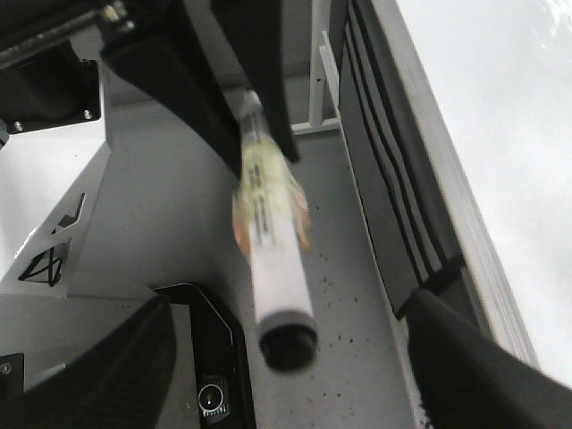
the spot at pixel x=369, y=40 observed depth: 0.487 m.
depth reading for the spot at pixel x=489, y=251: 0.282 m.
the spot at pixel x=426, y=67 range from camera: 0.338 m.
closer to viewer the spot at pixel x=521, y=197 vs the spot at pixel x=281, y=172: The spot at pixel x=281, y=172.
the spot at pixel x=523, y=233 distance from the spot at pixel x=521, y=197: 0.023 m.
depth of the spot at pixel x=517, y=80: 0.282 m.
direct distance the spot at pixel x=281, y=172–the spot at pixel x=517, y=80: 0.216 m.
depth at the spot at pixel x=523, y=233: 0.269 m.
